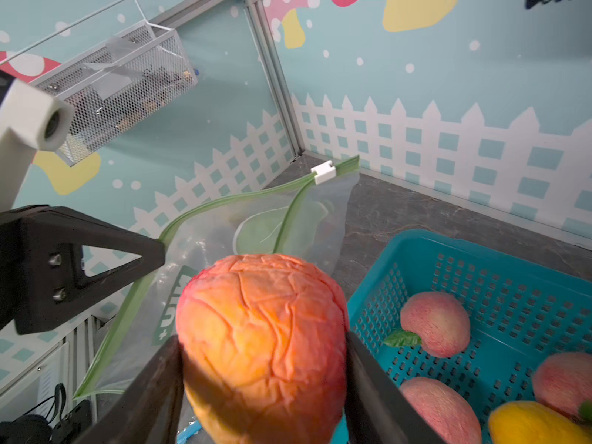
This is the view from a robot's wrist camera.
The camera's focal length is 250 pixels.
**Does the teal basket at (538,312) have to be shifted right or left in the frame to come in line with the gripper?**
left

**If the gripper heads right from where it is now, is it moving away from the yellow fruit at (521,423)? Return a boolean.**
false

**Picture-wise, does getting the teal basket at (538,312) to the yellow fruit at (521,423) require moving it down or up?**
down

